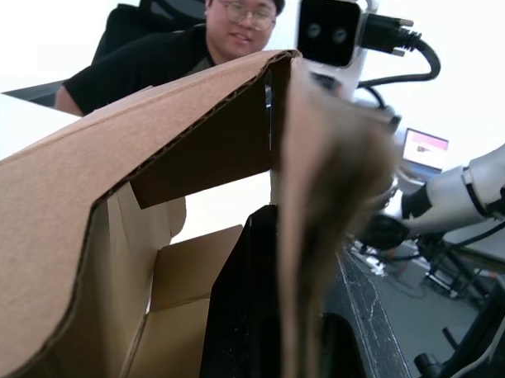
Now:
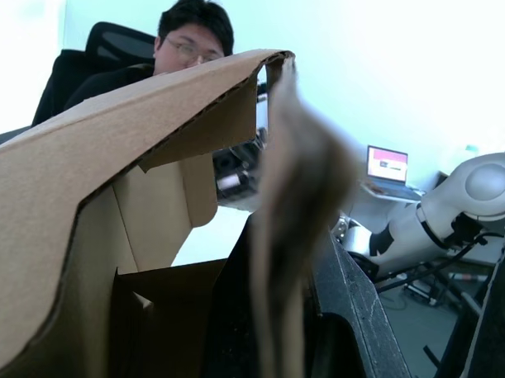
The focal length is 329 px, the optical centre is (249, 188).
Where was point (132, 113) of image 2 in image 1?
on the gripper
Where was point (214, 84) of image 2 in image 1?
on the gripper
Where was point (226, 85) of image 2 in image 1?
on the gripper
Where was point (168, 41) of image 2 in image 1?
out of view
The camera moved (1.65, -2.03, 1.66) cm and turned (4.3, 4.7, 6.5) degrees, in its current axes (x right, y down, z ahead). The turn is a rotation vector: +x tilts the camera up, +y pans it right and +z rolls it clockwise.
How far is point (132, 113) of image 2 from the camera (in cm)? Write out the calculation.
Same point in image 1: it moves with the camera, so can't triangulate
Depth ≈ 5.7 cm
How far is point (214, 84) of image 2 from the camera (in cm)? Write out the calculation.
Same point in image 1: it moves with the camera, so can't triangulate
Depth ≈ 6.1 cm
